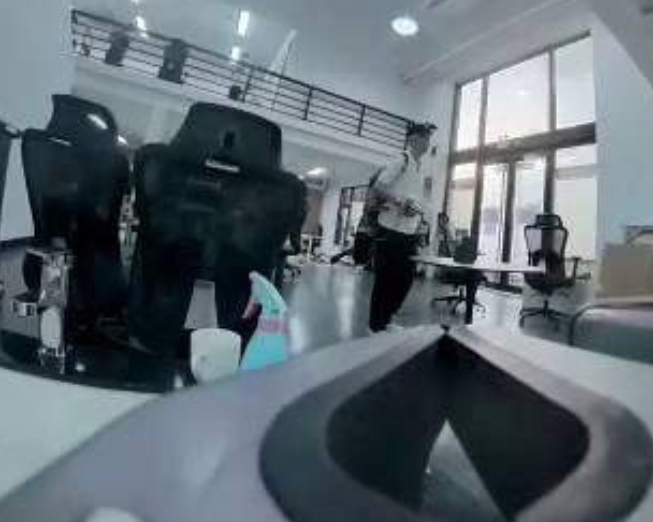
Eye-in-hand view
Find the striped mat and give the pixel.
not in this picture

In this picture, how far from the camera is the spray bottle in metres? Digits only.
0.49

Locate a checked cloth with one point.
not in view

